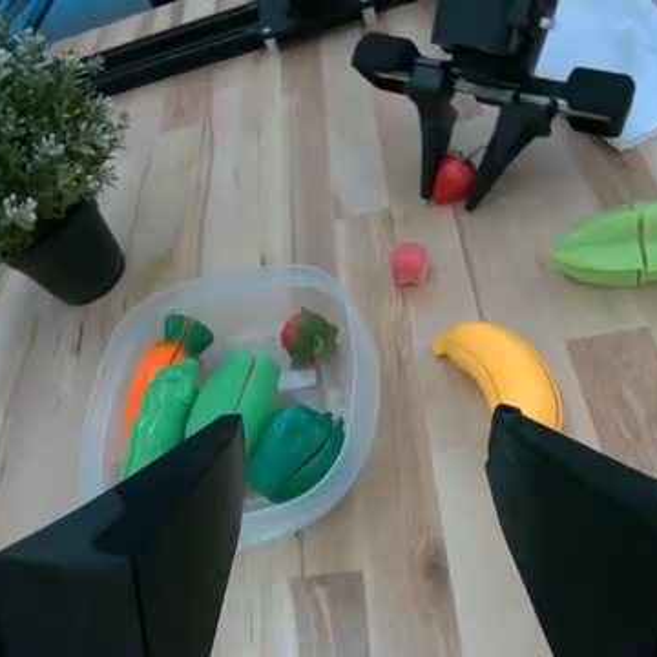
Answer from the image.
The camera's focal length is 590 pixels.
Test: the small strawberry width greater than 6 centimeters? nope
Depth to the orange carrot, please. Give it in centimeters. 36.4 centimeters
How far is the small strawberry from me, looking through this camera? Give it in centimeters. 35.9 centimeters
